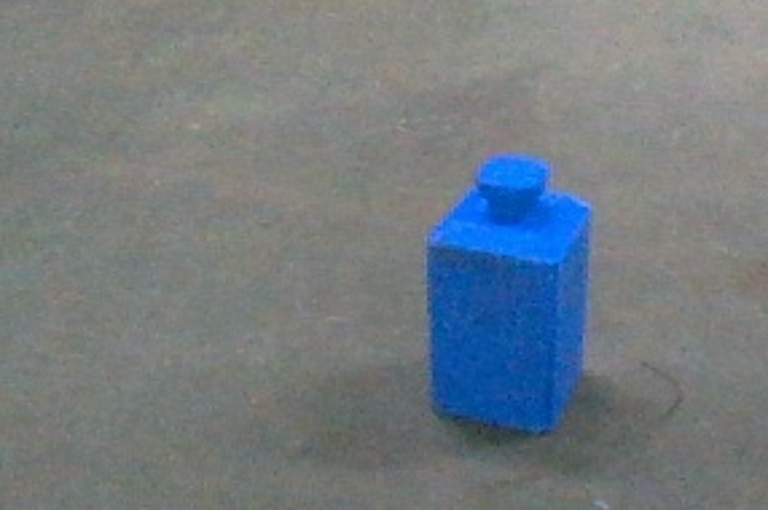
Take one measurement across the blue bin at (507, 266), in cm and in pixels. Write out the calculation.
True span ≈ 9.4 cm
Edges: (501, 424), (512, 156)
Span in the image = √((512 − 501)² + (424 − 156)²) = 268 px
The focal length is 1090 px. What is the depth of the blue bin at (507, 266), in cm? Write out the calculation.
Depth = focal length × true span / span in the image = 1090 × 9.4 / 268 = 38.2 cm
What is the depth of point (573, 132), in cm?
66.1
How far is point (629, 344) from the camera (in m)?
0.441
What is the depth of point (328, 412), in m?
0.397
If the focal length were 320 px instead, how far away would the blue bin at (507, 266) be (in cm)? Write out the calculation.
Depth = focal length × true span / span in the image = 320 × 9.4 / 268 = 11.2 cm
